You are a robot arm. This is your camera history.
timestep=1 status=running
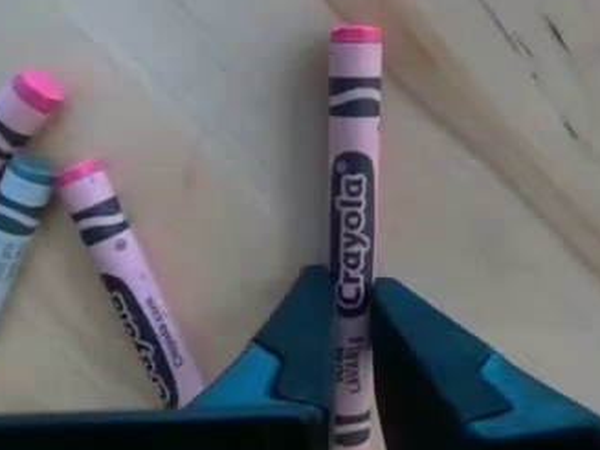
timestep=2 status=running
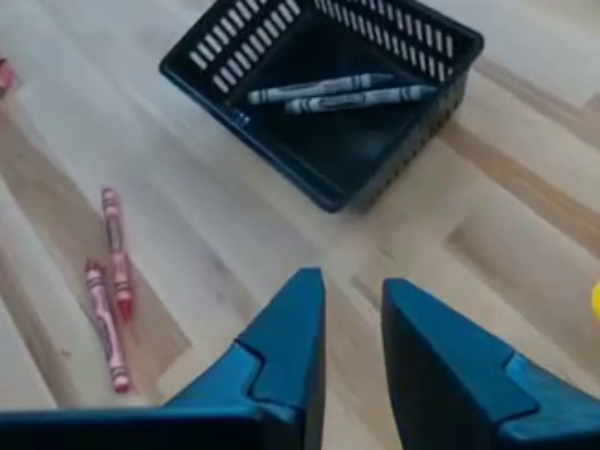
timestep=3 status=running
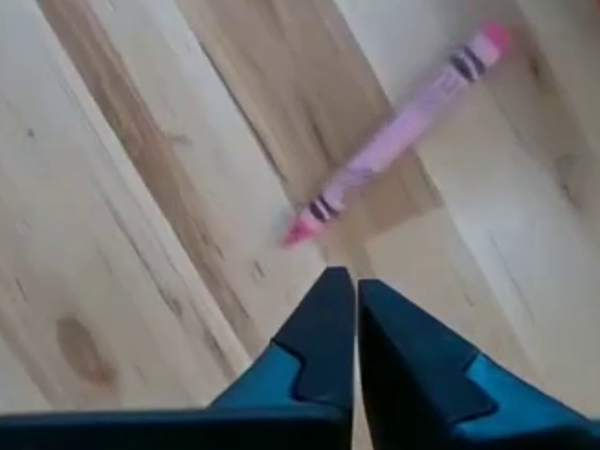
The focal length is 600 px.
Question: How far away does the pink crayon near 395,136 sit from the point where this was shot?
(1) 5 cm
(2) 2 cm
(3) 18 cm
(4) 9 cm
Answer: (3) 18 cm

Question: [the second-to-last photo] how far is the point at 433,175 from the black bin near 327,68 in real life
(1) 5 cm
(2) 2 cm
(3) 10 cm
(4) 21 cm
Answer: (3) 10 cm

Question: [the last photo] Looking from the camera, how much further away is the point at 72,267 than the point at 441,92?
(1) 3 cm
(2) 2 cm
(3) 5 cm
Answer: (3) 5 cm

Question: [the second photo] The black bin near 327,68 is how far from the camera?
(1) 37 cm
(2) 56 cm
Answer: (1) 37 cm

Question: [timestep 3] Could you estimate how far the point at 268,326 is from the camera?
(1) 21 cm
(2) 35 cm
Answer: (1) 21 cm

